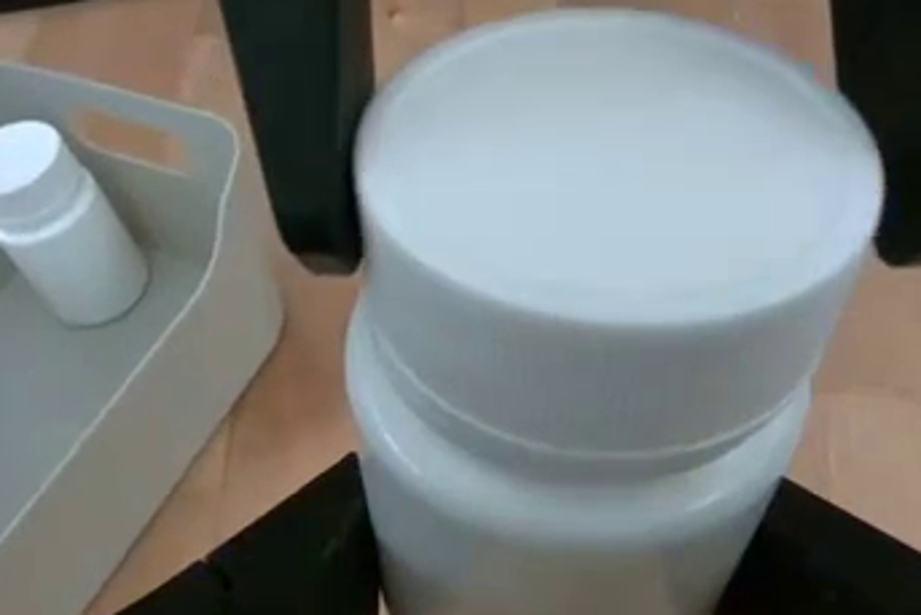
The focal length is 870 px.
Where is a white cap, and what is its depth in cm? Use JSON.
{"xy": [621, 170], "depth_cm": 5.8}
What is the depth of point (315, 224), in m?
0.065
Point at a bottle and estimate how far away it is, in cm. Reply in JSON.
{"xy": [25, 181], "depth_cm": 27.9}
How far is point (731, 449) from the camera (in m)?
0.065
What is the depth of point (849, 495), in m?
0.255
